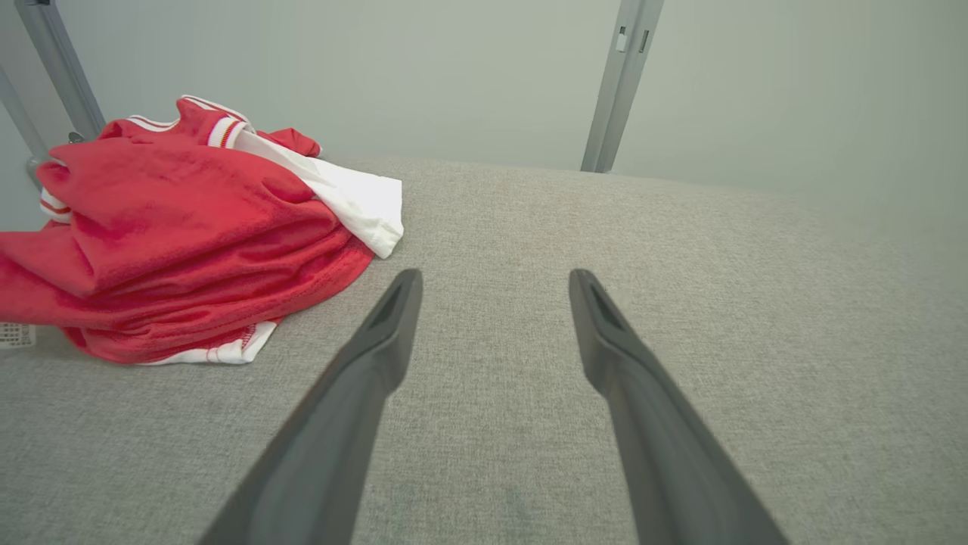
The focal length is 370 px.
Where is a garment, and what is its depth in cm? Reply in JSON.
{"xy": [175, 226], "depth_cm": 18.5}
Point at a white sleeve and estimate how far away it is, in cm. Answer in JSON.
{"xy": [356, 200], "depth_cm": 25.7}
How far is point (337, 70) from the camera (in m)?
0.653
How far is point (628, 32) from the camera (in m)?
0.615
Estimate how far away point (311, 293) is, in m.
0.223
